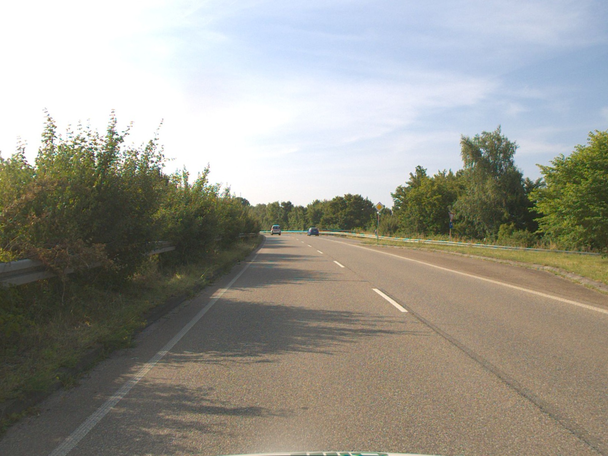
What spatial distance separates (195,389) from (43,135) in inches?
222

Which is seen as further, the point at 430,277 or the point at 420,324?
the point at 430,277

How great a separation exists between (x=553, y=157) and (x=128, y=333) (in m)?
25.3

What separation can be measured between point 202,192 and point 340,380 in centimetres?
1389

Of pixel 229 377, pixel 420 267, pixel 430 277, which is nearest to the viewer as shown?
pixel 229 377

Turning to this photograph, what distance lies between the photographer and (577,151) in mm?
27515

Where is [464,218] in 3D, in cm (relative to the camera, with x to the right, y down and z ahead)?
(1569, -87, 5987)

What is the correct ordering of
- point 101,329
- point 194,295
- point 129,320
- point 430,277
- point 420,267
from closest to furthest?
point 101,329 < point 129,320 < point 194,295 < point 430,277 < point 420,267

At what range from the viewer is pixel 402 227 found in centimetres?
7461

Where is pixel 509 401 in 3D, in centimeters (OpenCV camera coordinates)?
(178, 144, 534)

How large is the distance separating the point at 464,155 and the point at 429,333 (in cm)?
5153

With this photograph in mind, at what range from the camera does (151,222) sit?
40.0 feet

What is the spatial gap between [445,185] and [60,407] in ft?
210

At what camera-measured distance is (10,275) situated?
23.7ft

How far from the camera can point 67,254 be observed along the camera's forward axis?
26.6 feet

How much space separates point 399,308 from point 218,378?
569 centimetres

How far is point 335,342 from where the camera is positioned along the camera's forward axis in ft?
26.6

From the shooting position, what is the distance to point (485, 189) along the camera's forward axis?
58.7m

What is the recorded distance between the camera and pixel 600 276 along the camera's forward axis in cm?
1642

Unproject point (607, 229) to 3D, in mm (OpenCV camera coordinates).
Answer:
(12997, 69, 26228)

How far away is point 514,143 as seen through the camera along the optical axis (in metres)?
56.5

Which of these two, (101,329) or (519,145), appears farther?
(519,145)

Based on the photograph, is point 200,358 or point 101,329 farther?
point 101,329
